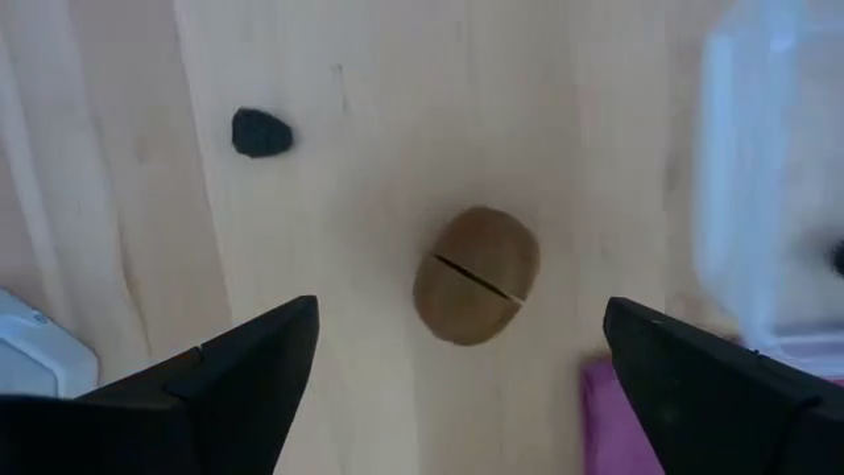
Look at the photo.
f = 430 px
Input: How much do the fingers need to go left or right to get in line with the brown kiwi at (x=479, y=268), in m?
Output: right: 0.012 m
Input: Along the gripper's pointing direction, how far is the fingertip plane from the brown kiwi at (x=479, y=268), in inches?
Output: 2.7 in
